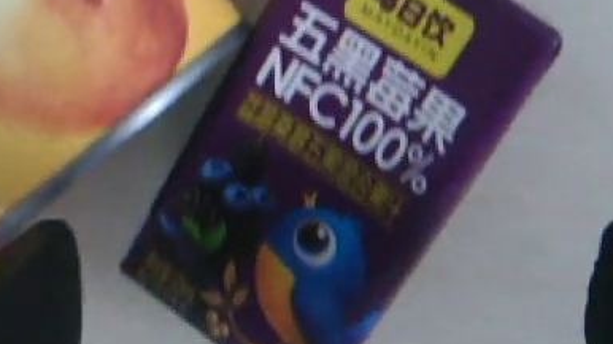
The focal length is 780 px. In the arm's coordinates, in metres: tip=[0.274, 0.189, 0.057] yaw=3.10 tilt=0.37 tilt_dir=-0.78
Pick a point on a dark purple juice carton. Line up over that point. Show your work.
Dark purple juice carton: at (346, 213)
Going straight down, the gripper lands at: (376, 224)
Error right in the image ~ -0.006 m
Error up in the image ~ 0.002 m
Image right, in the arm's axes = (cos(yaw), sin(yaw)) = (cos(3.10), sin(3.10)) = (-0.999, 0.042)
Image up, in the arm's axes = (-sin(yaw), cos(yaw)) = (-0.042, -0.999)
Move = error right * image right + error up * image up = -0.006 * (-0.999, 0.042) + 0.002 * (-0.042, -0.999) = (0.006, -0.002) m
Target = tip + move = (0.274, 0.189) + (0.006, -0.002) = (0.280, 0.187) m
Distance to move = sqrt(0.006**2 + (-0.002)**2) = 0.006 m
Already lined up (within 0.02 m)? 0.006 < 0.02, so yes
